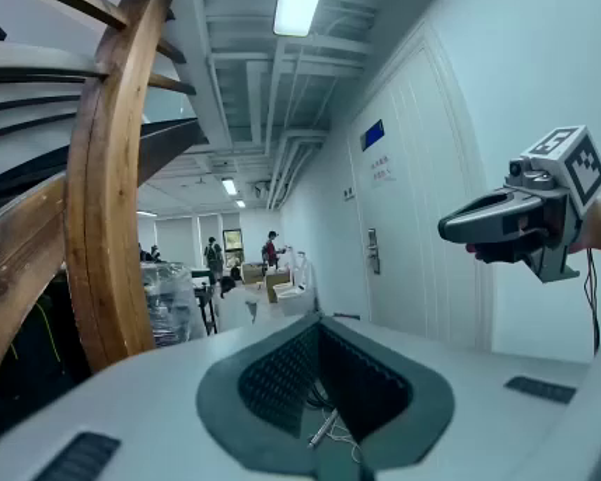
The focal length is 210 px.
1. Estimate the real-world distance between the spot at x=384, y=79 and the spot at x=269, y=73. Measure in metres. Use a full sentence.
The 3D distance between the spot at x=384, y=79 and the spot at x=269, y=73 comes to 0.80m.
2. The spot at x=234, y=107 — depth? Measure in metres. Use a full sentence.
The spot at x=234, y=107 is at a depth of 1.97m.
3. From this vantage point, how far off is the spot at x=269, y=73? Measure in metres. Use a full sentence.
The distance from the camera to the spot at x=269, y=73 is 1.23m.
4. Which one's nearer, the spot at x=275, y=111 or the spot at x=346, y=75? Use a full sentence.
Depth-wise, of the spot at x=275, y=111 and the spot at x=346, y=75, the nearer is the spot at x=346, y=75.
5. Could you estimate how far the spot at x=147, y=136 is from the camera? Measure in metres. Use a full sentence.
The spot at x=147, y=136 lies at roughly 0.85m from the camera.
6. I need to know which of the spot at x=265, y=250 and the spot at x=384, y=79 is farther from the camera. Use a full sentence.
As for the spot at x=265, y=250 and the spot at x=384, y=79, the farther away is the spot at x=265, y=250.
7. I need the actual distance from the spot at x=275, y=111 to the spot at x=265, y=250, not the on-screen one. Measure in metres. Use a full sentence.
The 3D distance between the spot at x=275, y=111 and the spot at x=265, y=250 comes to 3.28m.
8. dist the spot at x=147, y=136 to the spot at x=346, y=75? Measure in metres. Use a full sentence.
Going straight from the spot at x=147, y=136 to the spot at x=346, y=75 covers 1.39m.
